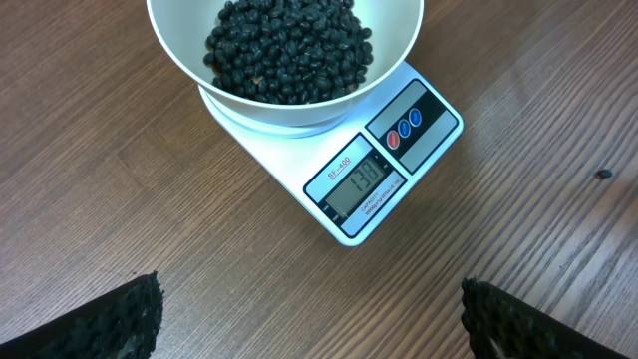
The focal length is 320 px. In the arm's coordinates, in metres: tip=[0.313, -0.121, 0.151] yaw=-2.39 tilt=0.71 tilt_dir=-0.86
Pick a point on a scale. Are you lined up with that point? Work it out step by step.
Scale: at (349, 163)
Going straight down, the gripper lands at: (310, 275)
Error right in the picture ~ 0.030 m
Error up in the picture ~ 0.087 m
Picture right, in the arm's axes = (cos(yaw), sin(yaw)) = (cos(-2.39), sin(-2.39)) = (-0.731, -0.683)
Picture up, in the arm's axes = (-sin(yaw), cos(yaw)) = (0.683, -0.731)
Move = error right * picture right + error up * picture up = 0.030 * (-0.731, -0.683) + 0.087 * (0.683, -0.731) = (0.037, -0.084) m
New position = tip + move = (0.313, -0.121) + (0.037, -0.084) = (0.350, -0.205) m
Length of the move = sqrt(0.037**2 + (-0.084)**2) = 0.092 m
Lined up (within 0.02 m)? 0.092 >= 0.02, so no
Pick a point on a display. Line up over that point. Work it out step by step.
Display: at (364, 179)
Going straight down, the gripper lands at: (310, 275)
Error right in the picture ~ 0.041 m
Error up in the picture ~ 0.075 m
Picture right, in the arm's axes = (cos(yaw), sin(yaw)) = (cos(-2.39), sin(-2.39)) = (-0.731, -0.683)
Picture up, in the arm's axes = (-sin(yaw), cos(yaw)) = (0.683, -0.731)
Move = error right * picture right + error up * picture up = 0.041 * (-0.731, -0.683) + 0.075 * (0.683, -0.731) = (0.021, -0.083) m
New position = tip + move = (0.313, -0.121) + (0.021, -0.083) = (0.334, -0.204) m
Length of the move = sqrt(0.021**2 + (-0.083)**2) = 0.086 m
Lined up already (within 0.02 m)? 0.086 >= 0.02, so no
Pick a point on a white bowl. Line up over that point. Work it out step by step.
White bowl: at (184, 20)
Going straight down, the gripper lands at: (310, 275)
Error right in the picture ~ -0.091 m
Error up in the picture ~ 0.170 m
Picture right, in the arm's axes = (cos(yaw), sin(yaw)) = (cos(-2.39), sin(-2.39)) = (-0.731, -0.683)
Picture up, in the arm's axes = (-sin(yaw), cos(yaw)) = (0.683, -0.731)
Move = error right * picture right + error up * picture up = -0.091 * (-0.731, -0.683) + 0.170 * (0.683, -0.731) = (0.183, -0.062) m
New position = tip + move = (0.313, -0.121) + (0.183, -0.062) = (0.496, -0.183) m
Length of the move = sqrt(0.183**2 + (-0.062)**2) = 0.193 m
Lined up already (within 0.02 m)? 0.193 >= 0.02, so no
